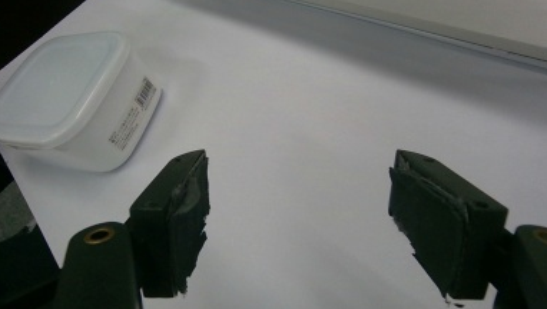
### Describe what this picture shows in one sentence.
Two dark, worn gripper jaws are spread open above a white surface, with a white lidded plastic container at the left.

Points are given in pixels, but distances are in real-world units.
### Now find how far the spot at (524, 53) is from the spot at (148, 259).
Best guess: 0.238 metres.

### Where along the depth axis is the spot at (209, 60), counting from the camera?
Around 0.304 metres.

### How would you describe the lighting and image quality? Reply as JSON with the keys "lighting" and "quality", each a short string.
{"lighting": "fairly dim, with soft shadows on the surface", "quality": "somewhat grainy and soft, but the main shapes are clear"}

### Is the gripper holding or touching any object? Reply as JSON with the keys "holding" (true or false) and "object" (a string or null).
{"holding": false, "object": null}

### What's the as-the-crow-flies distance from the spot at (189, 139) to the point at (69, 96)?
It comes to 0.094 metres.

